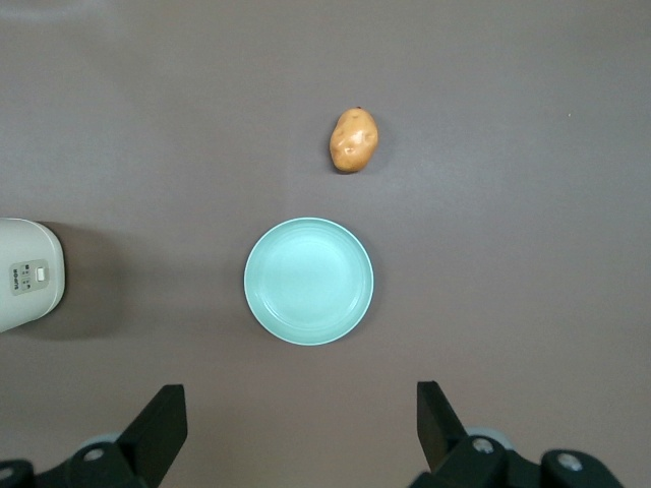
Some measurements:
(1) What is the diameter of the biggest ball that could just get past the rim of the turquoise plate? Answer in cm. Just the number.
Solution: 18.4
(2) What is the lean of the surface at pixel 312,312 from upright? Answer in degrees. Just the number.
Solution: 89
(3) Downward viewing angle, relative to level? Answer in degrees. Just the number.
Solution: 85
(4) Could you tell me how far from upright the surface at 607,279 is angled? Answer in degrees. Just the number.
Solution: 90
